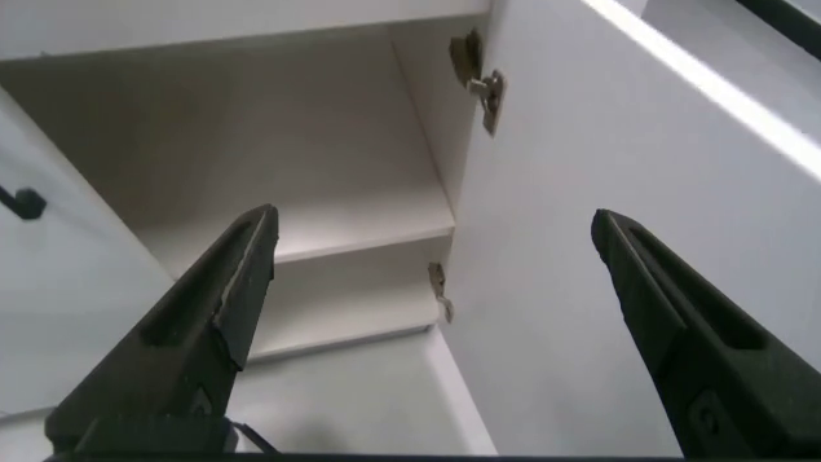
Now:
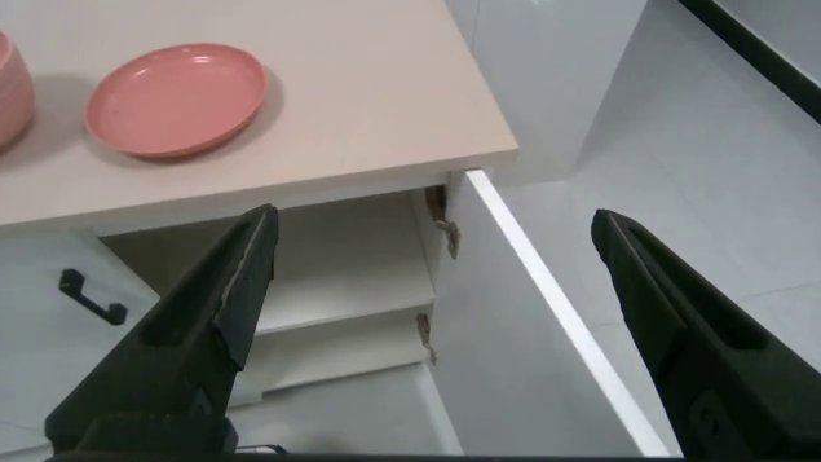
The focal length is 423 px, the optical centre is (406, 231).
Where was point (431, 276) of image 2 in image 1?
[448, 196]
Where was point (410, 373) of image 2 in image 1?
[419, 340]
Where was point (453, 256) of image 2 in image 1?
[491, 133]
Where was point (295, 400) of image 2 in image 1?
[285, 374]
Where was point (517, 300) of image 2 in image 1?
[612, 127]
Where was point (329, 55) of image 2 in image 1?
out of view
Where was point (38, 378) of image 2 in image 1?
out of view
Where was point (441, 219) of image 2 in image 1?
[476, 78]
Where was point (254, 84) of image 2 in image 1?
out of view
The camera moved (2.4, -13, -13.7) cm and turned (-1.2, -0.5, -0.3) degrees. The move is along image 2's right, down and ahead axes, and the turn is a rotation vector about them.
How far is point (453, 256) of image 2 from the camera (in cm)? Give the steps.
In image 1: (491, 133)
Lens distortion: small
Without the rotation = (491, 133) rotated by (1.2, 0.5, 0.3) degrees = (496, 124)
Parallax in y = 124 − 256 = -132 px
Pixels from centre = 124 − 231 = -107 px
Depth = (focal length × move down − pixels from centre × move ahead) / parallax = (423 × (-13) − (-107) × (-13.7)) / (-132) = (-5499 − 1465.9) / (-132) = -6964.9 / (-132) = 52.8 cm
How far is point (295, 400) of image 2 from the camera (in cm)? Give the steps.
In image 1: (285, 374)
Lens distortion: small
Without the rotation = (285, 374) rotated by (1.2, 0.5, 0.3) degrees = (289, 363)
Parallax in y = 363 − 400 = -37 px
Pixels from centre = 363 − 231 = 132 px
Depth = (focal length × move down − pixels from centre × move ahead) / parallax = (423 × (-13) − 132 × (-13.7)) / (-37) = (-5499 − (-1808.4)) / (-37) = -3690.6 / (-37) = 99.7 cm
